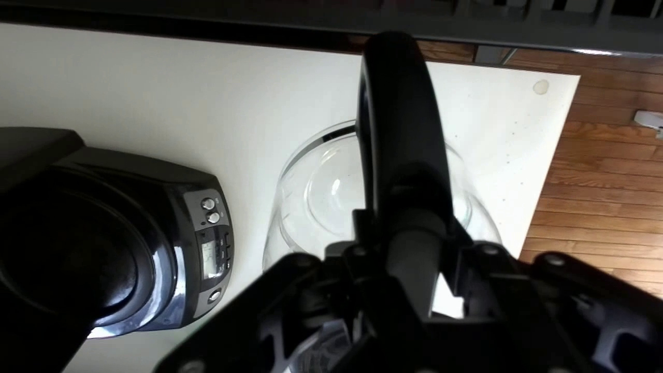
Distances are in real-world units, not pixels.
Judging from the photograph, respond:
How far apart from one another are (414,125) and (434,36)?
15.2 cm

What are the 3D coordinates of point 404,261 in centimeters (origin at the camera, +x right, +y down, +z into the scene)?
(2.6, 2.7, 14.0)

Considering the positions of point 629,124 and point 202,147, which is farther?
point 629,124

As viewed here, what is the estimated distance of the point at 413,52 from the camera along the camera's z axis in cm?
16.7

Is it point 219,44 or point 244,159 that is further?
point 244,159

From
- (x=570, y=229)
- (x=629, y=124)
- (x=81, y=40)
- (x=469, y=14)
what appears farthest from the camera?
(x=570, y=229)

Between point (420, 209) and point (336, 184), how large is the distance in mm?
147

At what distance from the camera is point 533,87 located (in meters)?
0.32

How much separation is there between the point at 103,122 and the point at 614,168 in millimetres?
1569

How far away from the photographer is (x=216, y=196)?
326 mm

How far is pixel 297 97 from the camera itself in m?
0.32

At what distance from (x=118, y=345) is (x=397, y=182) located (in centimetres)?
41.7

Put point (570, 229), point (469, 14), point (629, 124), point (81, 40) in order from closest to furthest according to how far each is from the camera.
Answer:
1. point (469, 14)
2. point (81, 40)
3. point (629, 124)
4. point (570, 229)

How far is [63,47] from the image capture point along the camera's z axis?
29.6 cm

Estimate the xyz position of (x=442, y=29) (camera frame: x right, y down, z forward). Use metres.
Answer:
(0.075, -0.112, 0.266)

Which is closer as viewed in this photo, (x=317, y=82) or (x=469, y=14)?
(x=469, y=14)

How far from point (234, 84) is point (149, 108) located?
7.4 centimetres

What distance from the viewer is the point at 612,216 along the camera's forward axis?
4.689ft

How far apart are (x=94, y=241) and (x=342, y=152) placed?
0.21 m

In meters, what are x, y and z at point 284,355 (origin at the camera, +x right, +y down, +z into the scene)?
(-0.014, 0.047, 0.107)

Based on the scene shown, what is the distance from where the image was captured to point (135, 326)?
1.107 ft

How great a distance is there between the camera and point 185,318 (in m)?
0.34

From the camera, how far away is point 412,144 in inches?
5.72
